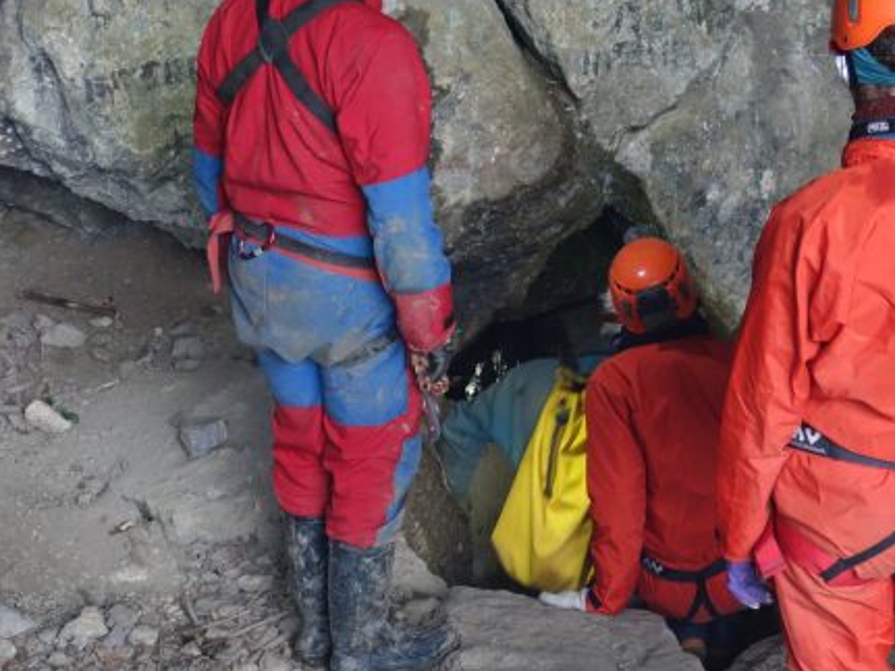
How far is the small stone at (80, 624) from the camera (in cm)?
508.2
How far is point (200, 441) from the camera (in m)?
5.789
